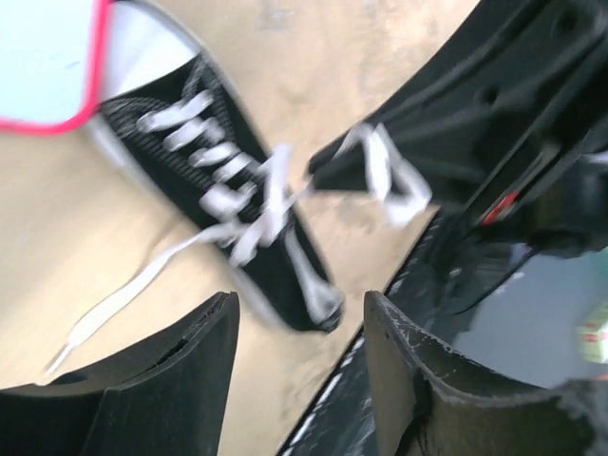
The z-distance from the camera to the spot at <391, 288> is 15.5 in.
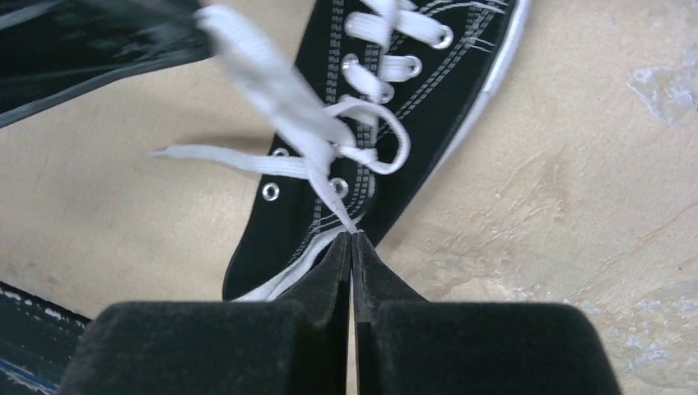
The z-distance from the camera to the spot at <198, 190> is 8.6 in.
